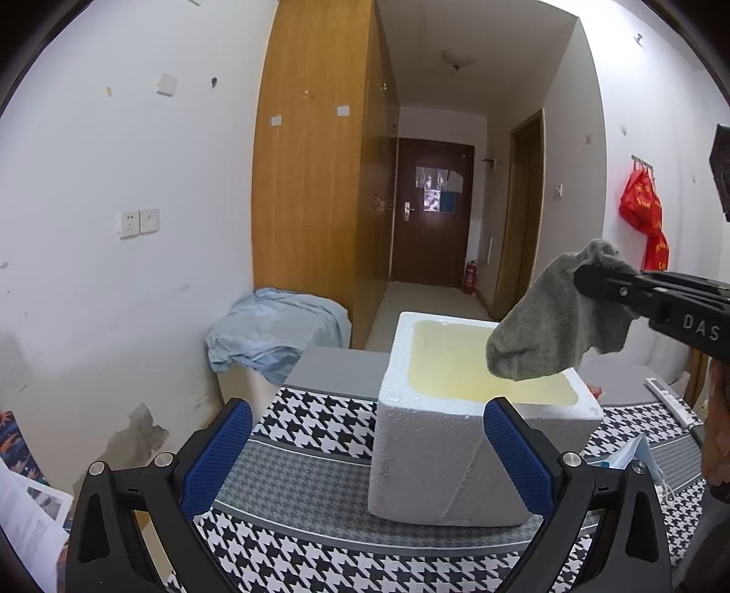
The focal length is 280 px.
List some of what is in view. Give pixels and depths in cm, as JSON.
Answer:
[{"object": "pale blue sheet", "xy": [278, 333], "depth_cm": 114.5}, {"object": "grey sock", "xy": [557, 319], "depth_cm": 17.4}, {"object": "houndstooth cloth", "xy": [320, 424], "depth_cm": 36.8}, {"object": "white foam box", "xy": [438, 461], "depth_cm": 18.1}]

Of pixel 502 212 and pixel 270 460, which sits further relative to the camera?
pixel 502 212

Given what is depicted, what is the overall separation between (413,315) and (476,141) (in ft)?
12.909

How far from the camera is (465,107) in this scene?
9.173ft

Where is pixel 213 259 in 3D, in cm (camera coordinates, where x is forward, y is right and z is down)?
(112.2, -69.9, -26.0)

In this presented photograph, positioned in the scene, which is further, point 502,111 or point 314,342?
point 502,111

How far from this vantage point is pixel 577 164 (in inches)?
45.17

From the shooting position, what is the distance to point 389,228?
333.5cm

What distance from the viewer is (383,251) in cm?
274.2

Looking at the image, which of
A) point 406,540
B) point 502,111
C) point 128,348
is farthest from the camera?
point 502,111

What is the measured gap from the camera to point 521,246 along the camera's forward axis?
2486 mm

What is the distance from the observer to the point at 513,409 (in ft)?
0.307

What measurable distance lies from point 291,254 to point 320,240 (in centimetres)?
18.1

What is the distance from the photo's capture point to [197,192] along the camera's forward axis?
922mm

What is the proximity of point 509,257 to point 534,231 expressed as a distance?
0.671 m

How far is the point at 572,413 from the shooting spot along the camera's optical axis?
155 millimetres

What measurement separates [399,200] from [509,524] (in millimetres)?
3833

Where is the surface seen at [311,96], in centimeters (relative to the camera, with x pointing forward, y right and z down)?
(109.1, -28.4, -113.4)
